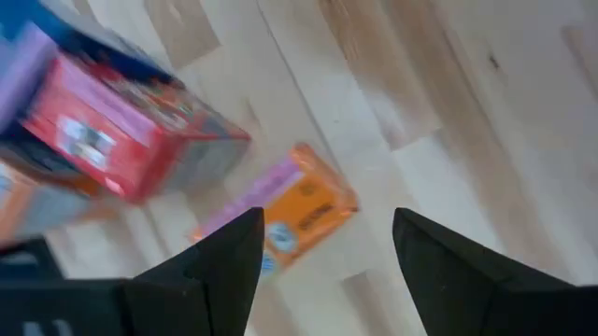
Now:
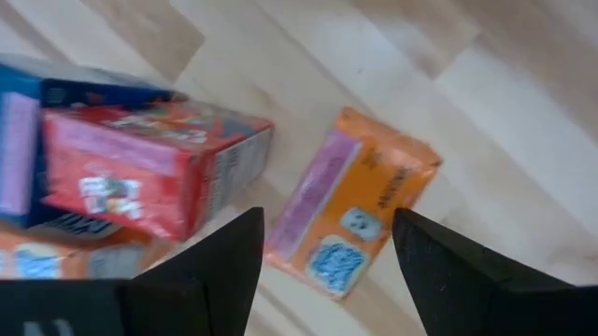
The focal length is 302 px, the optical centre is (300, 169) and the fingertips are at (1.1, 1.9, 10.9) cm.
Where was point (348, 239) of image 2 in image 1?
[266, 245]
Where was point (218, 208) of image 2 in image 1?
[171, 189]
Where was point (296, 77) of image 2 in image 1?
[283, 105]
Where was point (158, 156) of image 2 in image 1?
[139, 125]
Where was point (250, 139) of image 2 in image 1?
[223, 142]
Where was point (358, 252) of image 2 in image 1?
[270, 259]
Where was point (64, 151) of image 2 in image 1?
[58, 89]
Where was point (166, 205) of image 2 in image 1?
[129, 168]
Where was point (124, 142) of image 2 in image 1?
[115, 102]
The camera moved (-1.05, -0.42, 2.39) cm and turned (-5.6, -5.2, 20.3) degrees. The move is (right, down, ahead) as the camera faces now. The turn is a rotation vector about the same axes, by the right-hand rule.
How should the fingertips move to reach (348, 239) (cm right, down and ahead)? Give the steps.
Same point in image 1: (266, 245)
Lens distortion: small
With the camera's turn undone = (266, 245) rotated by (5.6, 5.2, -20.3) degrees = (316, 217)
Shift in x = 316 - 348 = -32 px
Pixels from centre = 316 - 300 = 16 px
Depth = (focal length × move right - pixels from centre × move ahead) / shift = (302 × (-1.05) - 16 × 2.39) / (-32) = (-317.1 - 38.24) / (-32) = -355.34 / (-32) = 11.1 cm
Right of the camera = (x - centre x) × depth / focal length = (348 - 300) × 11.1 / 302 = 1.8 cm
Down from the camera = (y - centre y) × depth / focal length = (239 - 169) × 11.1 / 302 = 2.6 cm
Offset = (right, down, depth) - fingertips = (1.8, 2.6, 11.1) - (1.1, 1.9, 10.9) = (0.7, 0.7, 0.2) cm
Would closing now pinch that exact spot? yes
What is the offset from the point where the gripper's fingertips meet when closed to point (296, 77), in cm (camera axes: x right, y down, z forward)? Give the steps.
Same point in image 1: (283, 105)
Lens distortion: small
With the camera's turn undone = (283, 105) rotated by (5.6, 5.2, -20.3) degrees = (283, 80)
Shift in x = 283 - 296 = -13 px
Pixels from centre = 283 - 300 = -17 px
Depth = (focal length × move right - pixels from centre × move ahead) / shift = (302 × (-1.05) - (-17) × 2.39) / (-13) = (-317.1 - (-40.63)) / (-13) = -276.47 / (-13) = 21.3 cm
Right of the camera = (x - centre x) × depth / focal length = (296 - 300) × 21.3 / 302 = -0.3 cm
Down from the camera = (y - centre y) × depth / focal length = (77 - 169) × 21.3 / 302 = -6.5 cm
Offset = (right, down, depth) - fingertips = (-0.3, -6.5, 21.3) - (1.1, 1.9, 10.9) = (-1.4, -8.4, 10.4) cm
Would closing now pinch that exact spot? no
